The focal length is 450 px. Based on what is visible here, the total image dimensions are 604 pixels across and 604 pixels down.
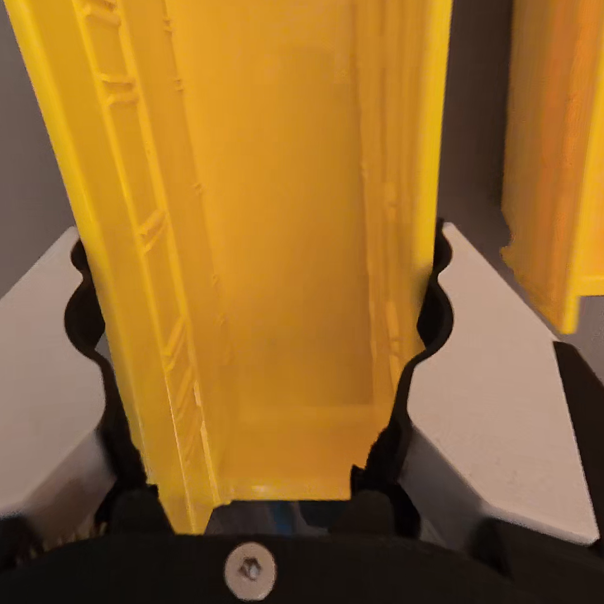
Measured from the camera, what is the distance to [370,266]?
203mm

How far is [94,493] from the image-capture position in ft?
0.236

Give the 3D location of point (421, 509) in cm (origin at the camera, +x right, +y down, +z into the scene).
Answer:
(1.8, 3.2, 7.7)

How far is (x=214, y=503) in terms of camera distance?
216mm

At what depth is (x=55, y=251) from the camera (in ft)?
0.351

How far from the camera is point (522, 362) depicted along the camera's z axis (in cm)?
8.6

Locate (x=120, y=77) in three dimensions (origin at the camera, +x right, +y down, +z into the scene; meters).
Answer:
(-0.056, -0.070, 0.127)

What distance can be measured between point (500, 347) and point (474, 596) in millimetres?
47

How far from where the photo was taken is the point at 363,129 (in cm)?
17.8

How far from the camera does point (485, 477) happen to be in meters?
0.068

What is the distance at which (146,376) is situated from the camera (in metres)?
0.147

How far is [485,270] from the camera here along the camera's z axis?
0.359ft

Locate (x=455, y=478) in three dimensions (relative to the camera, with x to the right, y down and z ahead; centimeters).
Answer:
(2.1, 2.4, 6.8)
